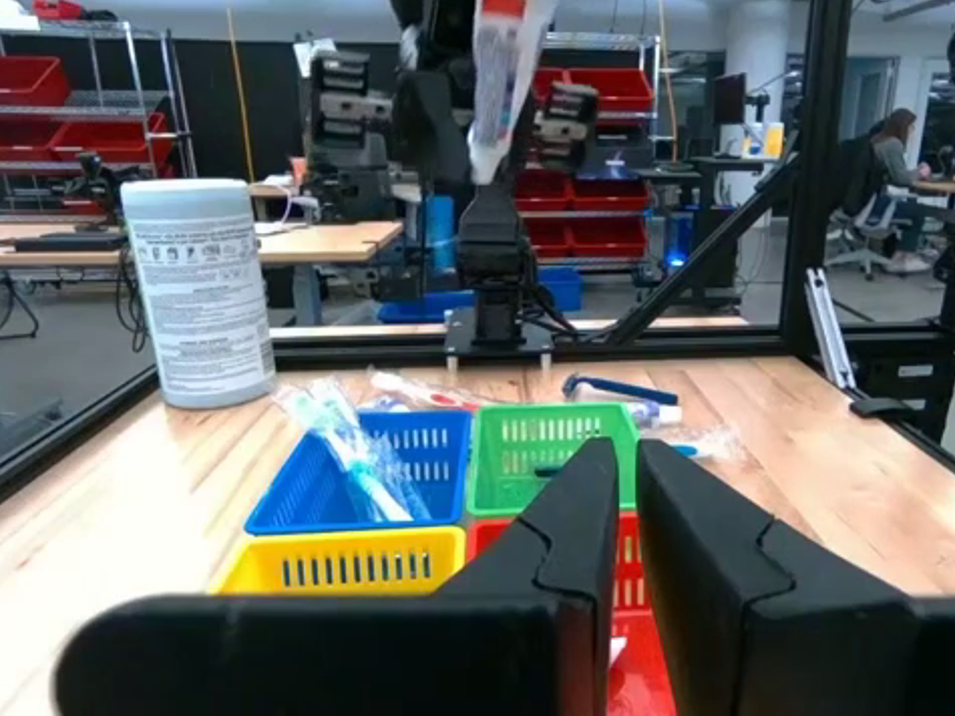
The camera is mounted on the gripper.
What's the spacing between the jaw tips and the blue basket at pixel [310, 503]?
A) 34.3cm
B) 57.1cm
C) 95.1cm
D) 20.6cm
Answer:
A) 34.3cm
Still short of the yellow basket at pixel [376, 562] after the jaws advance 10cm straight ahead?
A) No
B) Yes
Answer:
B) Yes
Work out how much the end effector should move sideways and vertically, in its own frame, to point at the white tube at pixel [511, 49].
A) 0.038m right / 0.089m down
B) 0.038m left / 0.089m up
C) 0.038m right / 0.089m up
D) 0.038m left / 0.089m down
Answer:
B) 0.038m left / 0.089m up
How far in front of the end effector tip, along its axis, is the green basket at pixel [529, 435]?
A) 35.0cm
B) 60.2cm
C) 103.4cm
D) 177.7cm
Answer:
A) 35.0cm
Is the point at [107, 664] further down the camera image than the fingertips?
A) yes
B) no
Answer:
A) yes
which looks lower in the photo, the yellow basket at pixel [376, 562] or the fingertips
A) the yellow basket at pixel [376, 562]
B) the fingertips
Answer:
A) the yellow basket at pixel [376, 562]
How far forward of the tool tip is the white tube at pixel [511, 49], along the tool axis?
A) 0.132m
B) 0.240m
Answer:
B) 0.240m
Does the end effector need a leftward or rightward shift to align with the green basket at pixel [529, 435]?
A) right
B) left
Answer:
B) left
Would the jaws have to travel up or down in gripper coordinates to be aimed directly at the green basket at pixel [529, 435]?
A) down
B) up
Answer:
A) down
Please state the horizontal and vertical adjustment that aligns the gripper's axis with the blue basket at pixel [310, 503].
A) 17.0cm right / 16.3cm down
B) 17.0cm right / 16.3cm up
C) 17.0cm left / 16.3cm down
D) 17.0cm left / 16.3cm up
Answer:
C) 17.0cm left / 16.3cm down
